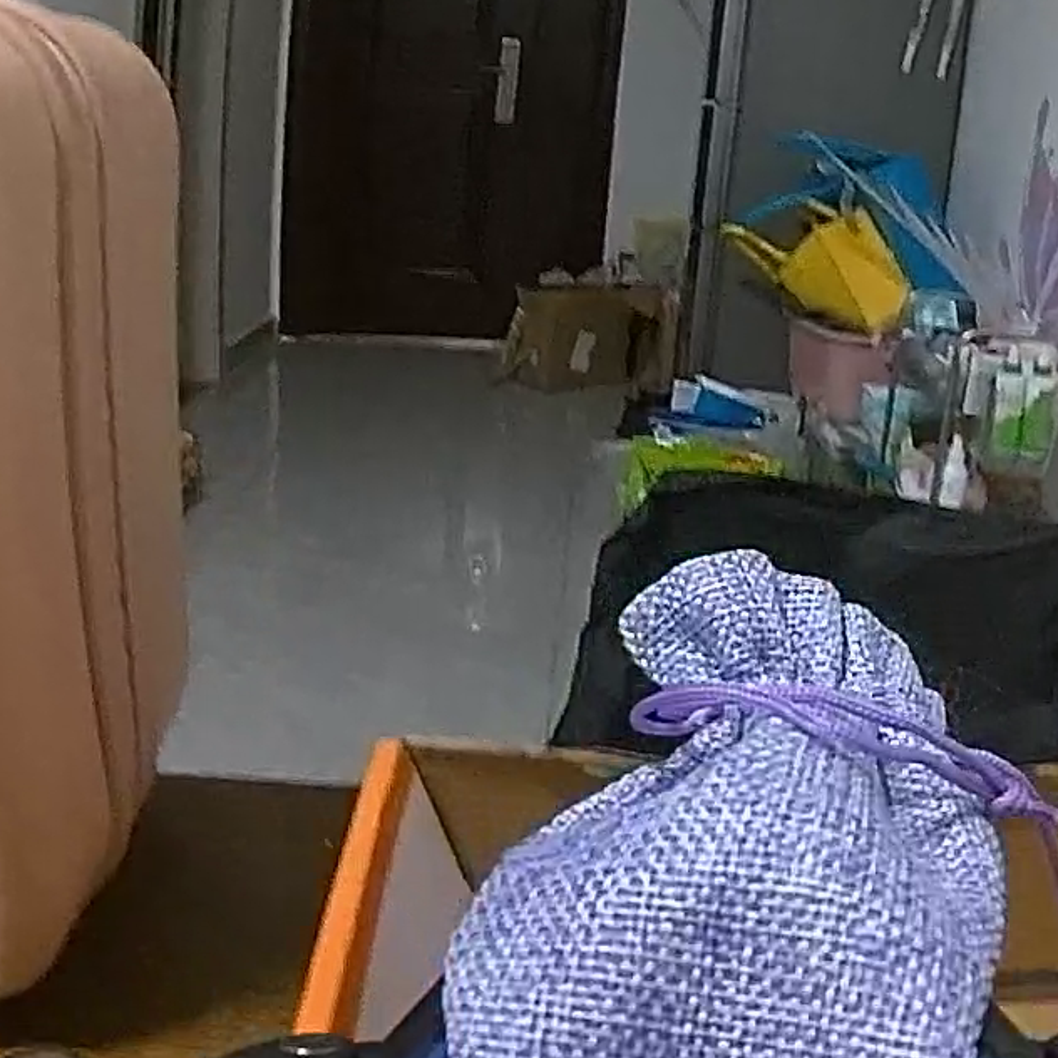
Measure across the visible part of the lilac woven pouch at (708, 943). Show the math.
Actual span: about 5.6 cm
Endpoints: (463, 925), (994, 965)
Span in pixels = sqrt((994 - 463)^2 + (965 - 925)^2) = 533 px
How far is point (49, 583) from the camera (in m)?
0.243
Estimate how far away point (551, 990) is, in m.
0.120
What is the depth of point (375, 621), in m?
2.344
